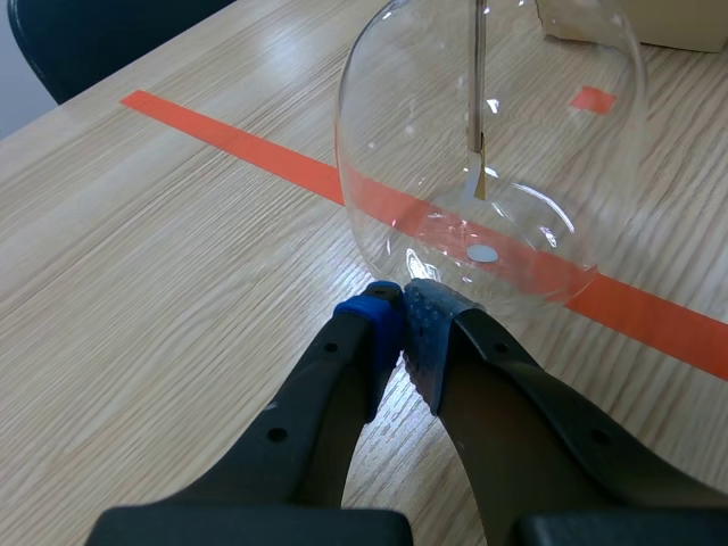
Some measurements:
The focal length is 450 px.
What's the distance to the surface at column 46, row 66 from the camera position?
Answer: 39.2 centimetres.
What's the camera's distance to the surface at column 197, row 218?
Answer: 23.6 centimetres.
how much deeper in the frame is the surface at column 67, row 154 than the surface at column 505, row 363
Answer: 23.4 centimetres.
